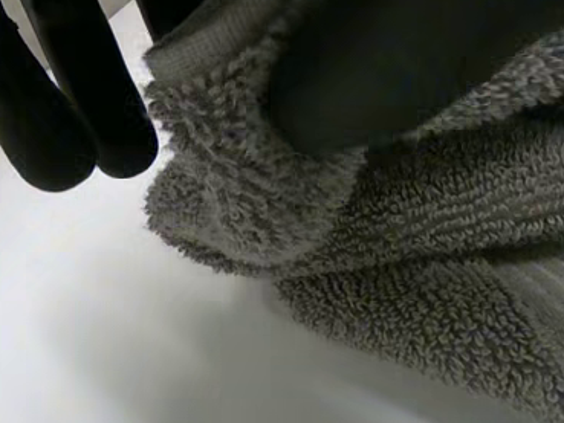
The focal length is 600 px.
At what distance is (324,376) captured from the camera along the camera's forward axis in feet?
0.794

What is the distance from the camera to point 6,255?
380 millimetres

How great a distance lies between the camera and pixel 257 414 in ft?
0.786

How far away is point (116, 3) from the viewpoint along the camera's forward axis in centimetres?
64.5

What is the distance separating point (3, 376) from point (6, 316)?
45mm

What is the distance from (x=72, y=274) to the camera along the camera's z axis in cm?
33.9

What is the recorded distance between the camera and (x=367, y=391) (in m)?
0.232

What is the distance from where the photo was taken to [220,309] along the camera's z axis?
0.928 feet

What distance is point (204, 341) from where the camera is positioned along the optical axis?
273 millimetres

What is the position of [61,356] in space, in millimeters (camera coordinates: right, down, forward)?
(-111, 73, 296)

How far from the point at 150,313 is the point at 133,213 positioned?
8.4cm

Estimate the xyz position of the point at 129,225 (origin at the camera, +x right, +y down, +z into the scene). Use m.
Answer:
(-0.091, 0.008, 0.352)

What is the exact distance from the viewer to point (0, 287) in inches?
14.03

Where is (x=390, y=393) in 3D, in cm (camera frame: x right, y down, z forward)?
(3.9, 6.7, 22.9)

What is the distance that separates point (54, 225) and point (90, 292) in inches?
3.26
